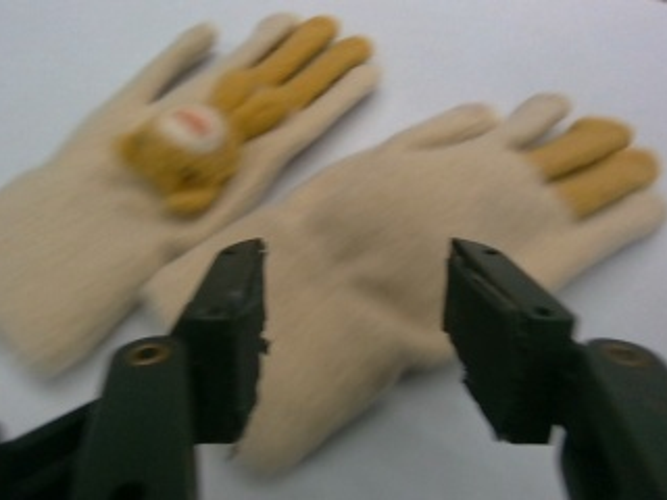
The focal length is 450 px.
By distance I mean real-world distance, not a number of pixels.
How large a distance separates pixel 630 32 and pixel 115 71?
0.280m

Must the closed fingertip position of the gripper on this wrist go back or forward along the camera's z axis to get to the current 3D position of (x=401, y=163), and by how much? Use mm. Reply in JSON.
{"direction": "forward", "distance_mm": 45}

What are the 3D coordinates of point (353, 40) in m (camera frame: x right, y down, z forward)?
(0.009, -0.100, 0.216)

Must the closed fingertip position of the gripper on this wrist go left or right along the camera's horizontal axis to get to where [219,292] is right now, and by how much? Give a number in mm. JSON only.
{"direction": "left", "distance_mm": 24}

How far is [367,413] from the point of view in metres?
0.141

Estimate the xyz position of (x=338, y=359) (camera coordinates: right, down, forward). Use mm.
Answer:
(1, 30, 127)

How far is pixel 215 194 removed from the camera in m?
0.162

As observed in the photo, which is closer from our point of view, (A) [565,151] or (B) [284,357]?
(B) [284,357]

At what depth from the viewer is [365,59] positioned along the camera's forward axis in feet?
0.707

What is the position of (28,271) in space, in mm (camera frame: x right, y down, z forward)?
(-93, 7, 135)

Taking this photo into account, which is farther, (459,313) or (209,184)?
(209,184)

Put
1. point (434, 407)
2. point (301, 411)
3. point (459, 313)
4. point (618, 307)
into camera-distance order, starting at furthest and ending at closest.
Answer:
point (618, 307) > point (434, 407) > point (301, 411) > point (459, 313)

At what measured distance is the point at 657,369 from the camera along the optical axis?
0.065 m

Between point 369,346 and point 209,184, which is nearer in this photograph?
point 369,346

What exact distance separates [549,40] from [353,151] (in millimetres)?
138

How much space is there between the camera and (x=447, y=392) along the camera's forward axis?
5.76 inches

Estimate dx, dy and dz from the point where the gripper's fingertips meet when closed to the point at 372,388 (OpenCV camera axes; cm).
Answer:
(0.6, 3.2, 1.3)

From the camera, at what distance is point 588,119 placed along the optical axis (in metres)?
0.187

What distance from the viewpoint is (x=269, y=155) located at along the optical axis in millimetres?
174

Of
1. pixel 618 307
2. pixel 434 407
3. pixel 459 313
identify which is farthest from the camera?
pixel 618 307

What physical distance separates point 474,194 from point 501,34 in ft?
0.468

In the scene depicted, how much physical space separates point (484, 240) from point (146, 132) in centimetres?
12.1

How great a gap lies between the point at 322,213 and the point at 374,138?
0.071 m

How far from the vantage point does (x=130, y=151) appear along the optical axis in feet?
0.519

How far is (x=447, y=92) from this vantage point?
222 mm

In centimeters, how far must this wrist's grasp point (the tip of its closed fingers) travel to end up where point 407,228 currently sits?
4.0
